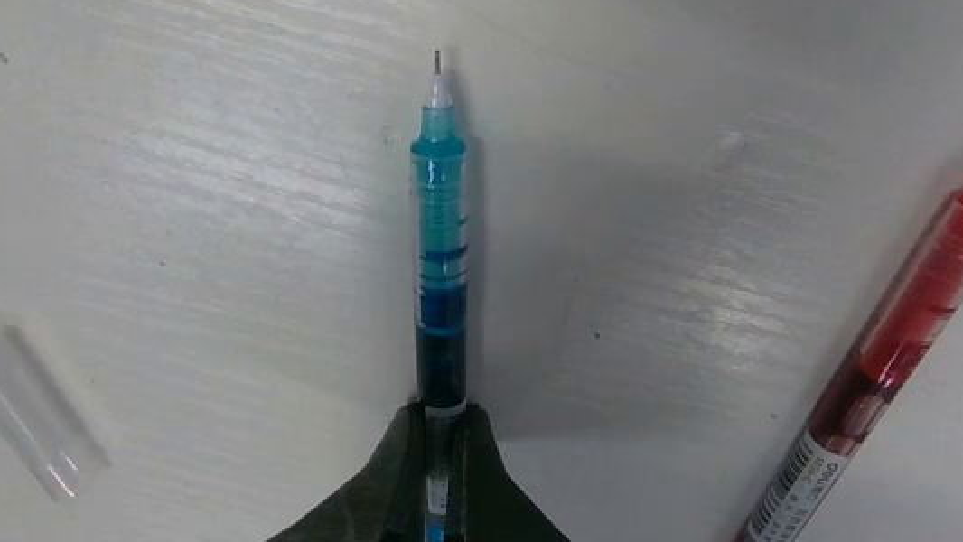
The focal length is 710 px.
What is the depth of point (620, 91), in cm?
10.9
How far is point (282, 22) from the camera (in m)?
0.106
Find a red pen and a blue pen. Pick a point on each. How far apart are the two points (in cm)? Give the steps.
Red pen: at (958, 244), depth: about 11.6 cm
Blue pen: at (438, 150), depth: about 11.2 cm
Difference in the image plane: about 8.7 cm
Depth difference = 11.6 - 11.2 = 0.4 cm
Straight-line distance = sqrt(difference in the image plane^2 + depth difference^2) = sqrt(8.7^2 + 0.4^2) = 8.7 cm
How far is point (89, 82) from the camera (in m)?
0.113
